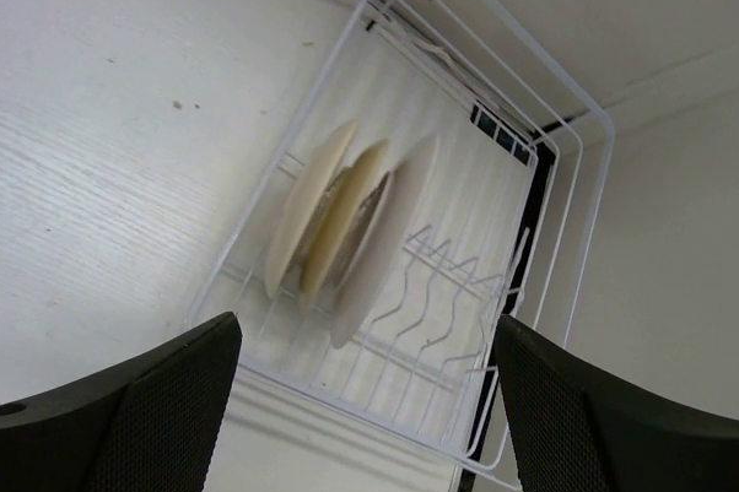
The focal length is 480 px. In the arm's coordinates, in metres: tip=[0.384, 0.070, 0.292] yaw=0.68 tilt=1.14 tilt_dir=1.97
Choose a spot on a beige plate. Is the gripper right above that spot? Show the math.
Beige plate: at (356, 187)
Where the gripper would land: (201, 343)
Gap right in the image ≈ 0.063 m
Gap up in the image ≈ 0.099 m
Image right, in the arm's axes = (cos(yaw), sin(yaw)) = (cos(0.68), sin(0.68)) = (0.778, 0.629)
Image up, in the arm's axes = (-sin(yaw), cos(yaw)) = (-0.629, 0.778)
Move = gap right × image right + gap up × image up = 0.063 × (0.778, 0.629) + 0.099 × (-0.629, 0.778) = (-0.013, 0.117) m
New position = tip + move = (0.384, 0.070) + (-0.013, 0.117) = (0.371, 0.187) m
Length of the move = √((-0.013)² + 0.117²) = 0.118 m
Lined up (within 0.02 m)? 0.118 ≥ 0.02, so no
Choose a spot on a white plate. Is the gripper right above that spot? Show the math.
White plate: at (356, 297)
Where the gripper would land: (201, 343)
Gap right in the image ≈ 0.072 m
Gap up in the image ≈ 0.028 m
Image right, in the arm's axes = (cos(yaw), sin(yaw)) = (cos(0.68), sin(0.68)) = (0.778, 0.629)
Image up, in the arm's axes = (-sin(yaw), cos(yaw)) = (-0.629, 0.778)
Move = gap right × image right + gap up × image up = 0.072 × (0.778, 0.629) + 0.028 × (-0.629, 0.778) = (0.038, 0.067) m
New position = tip + move = (0.384, 0.070) + (0.038, 0.067) = (0.422, 0.137) m
Length of the move = √(0.038² + 0.067²) = 0.077 m
Lined up (within 0.02 m)? 0.077 ≥ 0.02, so no
